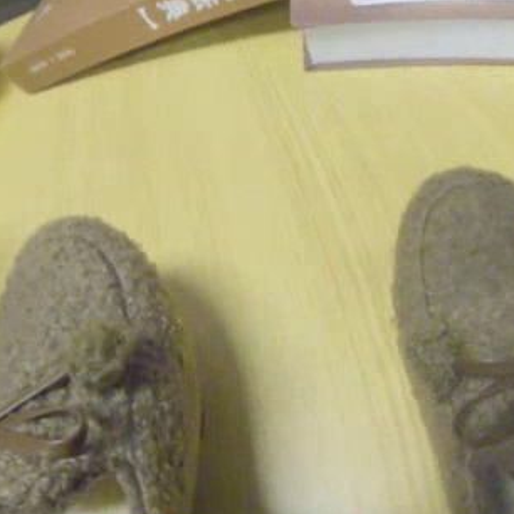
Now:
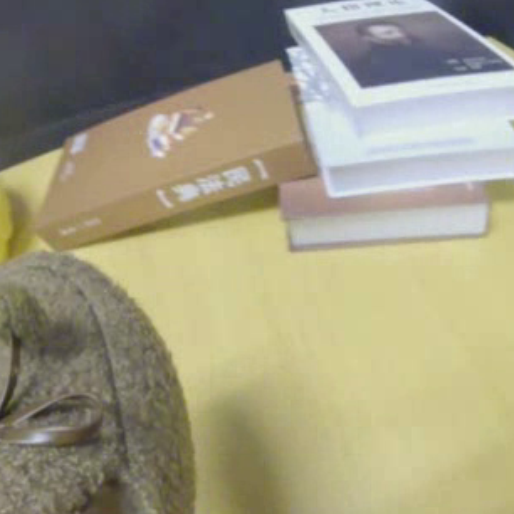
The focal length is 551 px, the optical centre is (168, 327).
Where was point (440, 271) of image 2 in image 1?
[502, 98]
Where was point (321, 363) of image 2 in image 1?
[347, 201]
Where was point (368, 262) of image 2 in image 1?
[407, 86]
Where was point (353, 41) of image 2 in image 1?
out of view
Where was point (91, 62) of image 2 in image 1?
out of view
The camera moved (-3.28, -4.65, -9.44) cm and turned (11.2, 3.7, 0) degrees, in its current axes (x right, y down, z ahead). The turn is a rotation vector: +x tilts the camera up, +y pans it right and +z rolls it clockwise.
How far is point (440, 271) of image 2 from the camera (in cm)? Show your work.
Match in image 1: (502, 98)
Lens distortion: too large to triangulate
Depth ~ 36.3 cm
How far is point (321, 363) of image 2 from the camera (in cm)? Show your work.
Match in image 1: (347, 201)
Lens distortion: too large to triangulate
Depth ~ 35.4 cm
